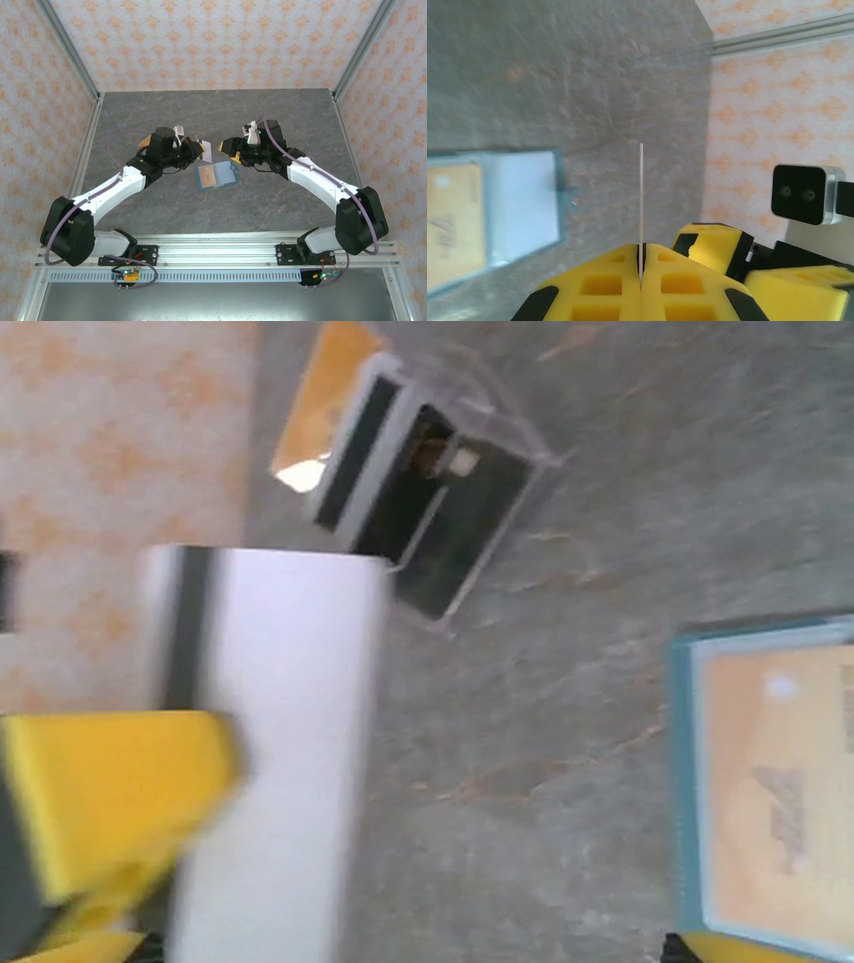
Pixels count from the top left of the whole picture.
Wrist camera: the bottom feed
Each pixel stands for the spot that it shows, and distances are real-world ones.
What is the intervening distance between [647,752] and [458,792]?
12.1 cm

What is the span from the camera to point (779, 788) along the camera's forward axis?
23.8 cm

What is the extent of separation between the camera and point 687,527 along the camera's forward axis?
0.927ft

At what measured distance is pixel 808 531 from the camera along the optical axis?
0.245 meters

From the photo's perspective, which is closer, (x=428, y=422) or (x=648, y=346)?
(x=648, y=346)

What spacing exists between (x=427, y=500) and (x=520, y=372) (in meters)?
0.073

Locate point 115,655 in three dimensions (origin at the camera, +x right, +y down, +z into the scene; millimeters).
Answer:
(-269, 12, 675)

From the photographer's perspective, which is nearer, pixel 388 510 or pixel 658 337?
pixel 658 337

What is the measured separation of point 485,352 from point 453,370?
0.69 inches

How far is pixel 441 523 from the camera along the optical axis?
0.359m

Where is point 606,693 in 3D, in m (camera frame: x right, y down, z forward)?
(0.070, 0.020, 0.311)

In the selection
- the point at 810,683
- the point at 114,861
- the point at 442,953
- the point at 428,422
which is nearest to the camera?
the point at 114,861

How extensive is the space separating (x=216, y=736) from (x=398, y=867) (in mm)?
305

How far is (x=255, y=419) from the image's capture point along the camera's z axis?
63.4cm

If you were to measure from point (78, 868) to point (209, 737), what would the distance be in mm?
31

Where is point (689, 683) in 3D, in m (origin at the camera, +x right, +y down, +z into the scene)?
(0.091, 0.015, 0.276)

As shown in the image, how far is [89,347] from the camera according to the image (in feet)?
2.127

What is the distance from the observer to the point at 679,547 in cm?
28.6

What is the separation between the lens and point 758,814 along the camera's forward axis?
0.244 m

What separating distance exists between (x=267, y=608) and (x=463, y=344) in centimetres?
29.7

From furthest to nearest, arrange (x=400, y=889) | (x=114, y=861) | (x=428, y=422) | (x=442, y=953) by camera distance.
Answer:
1. (x=400, y=889)
2. (x=442, y=953)
3. (x=428, y=422)
4. (x=114, y=861)

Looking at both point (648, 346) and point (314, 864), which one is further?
point (648, 346)

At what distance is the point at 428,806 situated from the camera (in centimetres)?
40.9
